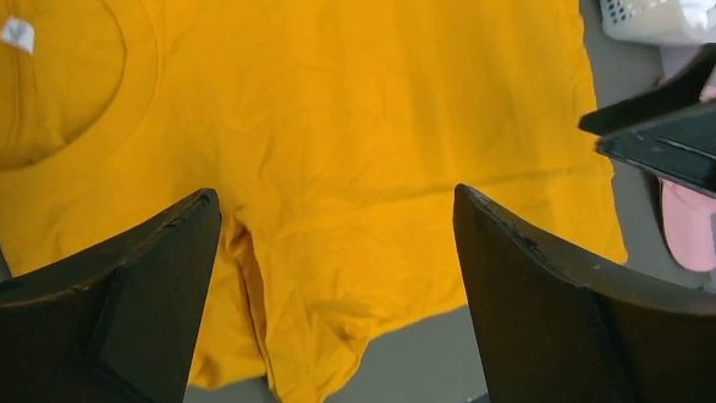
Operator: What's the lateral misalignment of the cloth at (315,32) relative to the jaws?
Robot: 16 mm left
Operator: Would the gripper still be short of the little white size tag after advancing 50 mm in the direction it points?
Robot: yes
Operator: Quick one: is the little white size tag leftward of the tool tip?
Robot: yes
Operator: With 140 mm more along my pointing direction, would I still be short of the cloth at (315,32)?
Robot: yes
